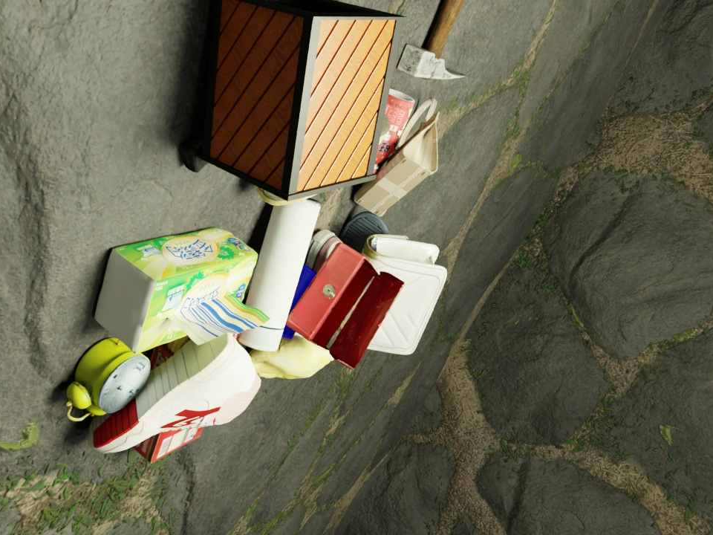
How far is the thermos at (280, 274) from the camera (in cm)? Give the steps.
Edges: (301, 199), (256, 350)
Physical size across the view ≈ 22.9 cm
Size in pixels = √((301 − 256)² + (350 − 199)²) = 158 px
Focal length ≈ 680 px
Depth = focal length × physical size / size in pixels = 680 × 22.9 / 158 = 98.6 cm
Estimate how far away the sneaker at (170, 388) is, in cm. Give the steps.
Edges: (91, 425), (260, 380)
Physical size across the view ≈ 22.8 cm
Size in pixels = √((260 − 91)² + (425 − 380)²) = 175 px
Depth = focal length × physical size / size in pixels = 680 × 22.8 / 175 = 88.6 cm
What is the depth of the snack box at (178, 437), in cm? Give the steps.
Edges: (180, 340), (158, 461)
Physical size across the view ≈ 17.7 cm
Size in pixels = √((180 − 158)² + (461 − 340)²) = 123 px
Depth = focal length × physical size / size in pixels = 680 × 17.7 / 123 = 97.9 cm
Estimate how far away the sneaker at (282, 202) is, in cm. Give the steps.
Edges: (259, 196), (392, 127)
Physical size across the view ≈ 21.0 cm
Size in pixels = √((392 − 259)² + (196 − 127)²) = 150 px
Depth = focal length × physical size / size in pixels = 680 × 21.0 / 150 = 95.2 cm
